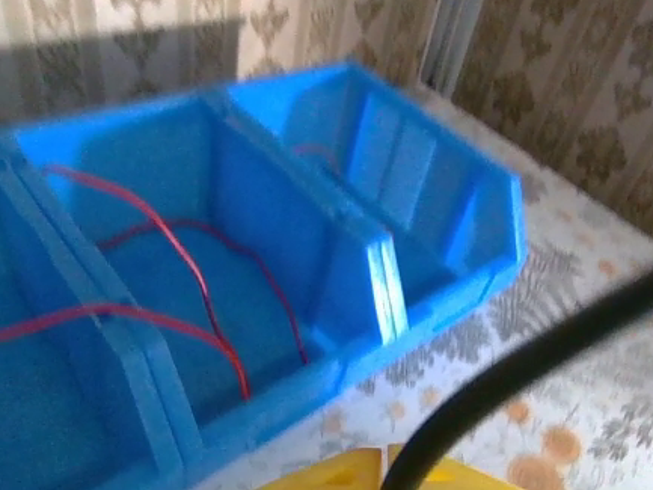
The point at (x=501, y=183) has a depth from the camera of 17.6 in.
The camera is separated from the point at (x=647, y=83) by 24.6 in.
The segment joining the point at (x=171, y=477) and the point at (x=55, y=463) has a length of 3.6 in.
